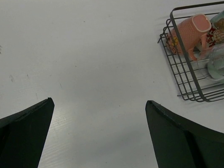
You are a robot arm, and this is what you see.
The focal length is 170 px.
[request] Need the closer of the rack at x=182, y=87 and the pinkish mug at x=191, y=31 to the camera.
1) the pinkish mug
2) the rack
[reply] 1)
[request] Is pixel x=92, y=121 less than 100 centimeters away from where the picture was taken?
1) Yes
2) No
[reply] 1)
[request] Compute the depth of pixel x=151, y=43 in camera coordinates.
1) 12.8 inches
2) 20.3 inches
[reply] 2)
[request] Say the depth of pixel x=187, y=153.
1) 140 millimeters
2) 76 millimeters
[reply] 2)
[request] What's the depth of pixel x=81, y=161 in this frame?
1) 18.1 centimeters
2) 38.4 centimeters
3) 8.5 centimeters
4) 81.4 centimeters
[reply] 2)
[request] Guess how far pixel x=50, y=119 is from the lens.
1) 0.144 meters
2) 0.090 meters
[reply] 1)
